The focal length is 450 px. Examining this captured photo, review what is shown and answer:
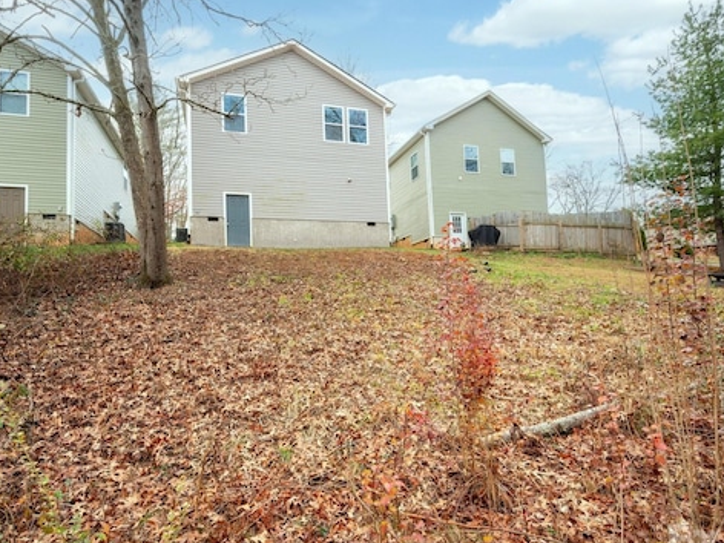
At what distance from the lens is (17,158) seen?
44.9 ft

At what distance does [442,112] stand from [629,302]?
14293 mm

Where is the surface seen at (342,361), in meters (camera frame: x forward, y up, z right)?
(6.20, -1.24, -0.28)

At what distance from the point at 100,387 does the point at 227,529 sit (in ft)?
10.4

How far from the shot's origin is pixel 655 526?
114 inches

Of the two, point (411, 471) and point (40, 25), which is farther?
point (40, 25)

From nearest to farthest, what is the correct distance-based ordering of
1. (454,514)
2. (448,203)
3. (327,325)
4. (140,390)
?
(454,514)
(140,390)
(327,325)
(448,203)

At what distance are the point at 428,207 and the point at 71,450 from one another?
17.6 meters

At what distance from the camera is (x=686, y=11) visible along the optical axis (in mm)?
15068

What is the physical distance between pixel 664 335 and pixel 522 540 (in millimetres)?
1773

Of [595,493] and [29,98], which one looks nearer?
[595,493]

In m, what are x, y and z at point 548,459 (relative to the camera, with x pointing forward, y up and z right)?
(4.06, -1.67, 1.64)

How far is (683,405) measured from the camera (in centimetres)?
300

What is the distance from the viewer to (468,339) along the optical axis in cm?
355

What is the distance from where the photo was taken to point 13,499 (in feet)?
11.9

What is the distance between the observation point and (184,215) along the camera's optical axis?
29.7 meters

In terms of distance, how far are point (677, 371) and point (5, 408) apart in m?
4.47

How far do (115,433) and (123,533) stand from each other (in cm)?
160

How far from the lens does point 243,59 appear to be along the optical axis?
16.0 meters

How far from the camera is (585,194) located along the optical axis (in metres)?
30.9

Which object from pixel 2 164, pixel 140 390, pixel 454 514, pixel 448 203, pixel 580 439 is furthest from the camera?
pixel 448 203

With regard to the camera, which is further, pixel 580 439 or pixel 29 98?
pixel 29 98

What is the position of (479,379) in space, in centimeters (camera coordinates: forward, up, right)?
(353, -84, 90)
